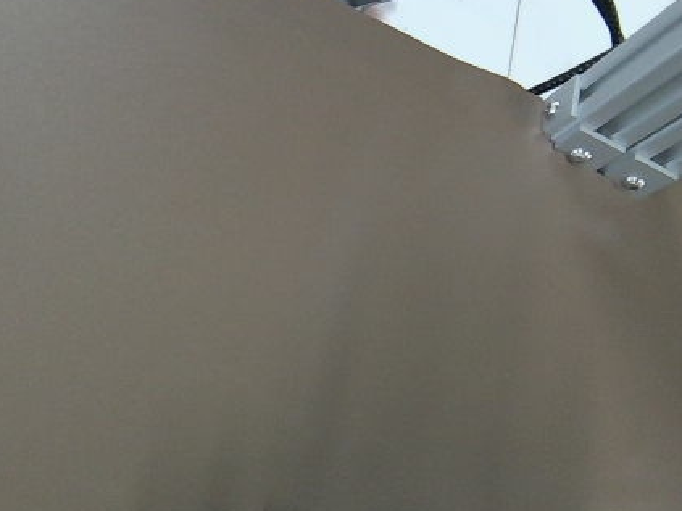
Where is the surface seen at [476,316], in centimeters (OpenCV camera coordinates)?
(6.1, 2.8, 34.2)

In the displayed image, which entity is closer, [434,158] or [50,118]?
[50,118]

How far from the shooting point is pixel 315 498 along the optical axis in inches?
10.70

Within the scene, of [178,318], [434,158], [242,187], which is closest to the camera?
[178,318]

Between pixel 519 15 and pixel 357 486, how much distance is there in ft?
1.367

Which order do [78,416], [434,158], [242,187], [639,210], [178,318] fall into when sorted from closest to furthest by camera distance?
[78,416] < [178,318] < [242,187] < [434,158] < [639,210]

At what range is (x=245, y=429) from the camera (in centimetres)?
27.2

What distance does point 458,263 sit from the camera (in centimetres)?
35.0

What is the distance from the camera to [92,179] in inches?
11.29

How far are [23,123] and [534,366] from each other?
24.1cm

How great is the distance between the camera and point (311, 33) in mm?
365

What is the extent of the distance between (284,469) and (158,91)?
16.4 cm

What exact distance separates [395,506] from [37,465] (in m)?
0.131

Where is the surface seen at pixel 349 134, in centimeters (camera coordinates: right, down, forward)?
(0.4, -5.7, 35.2)

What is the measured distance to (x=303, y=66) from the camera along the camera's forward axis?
0.355 metres

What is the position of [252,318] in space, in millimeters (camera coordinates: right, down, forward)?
(-35, 25, 292)

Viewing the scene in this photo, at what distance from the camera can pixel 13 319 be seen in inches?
9.91

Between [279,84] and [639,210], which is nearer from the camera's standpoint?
[279,84]

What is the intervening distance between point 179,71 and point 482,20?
0.300m

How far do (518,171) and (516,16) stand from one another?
0.231 m

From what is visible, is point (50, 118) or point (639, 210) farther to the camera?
point (639, 210)

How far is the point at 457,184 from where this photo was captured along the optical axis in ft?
1.209

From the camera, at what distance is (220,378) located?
276 mm
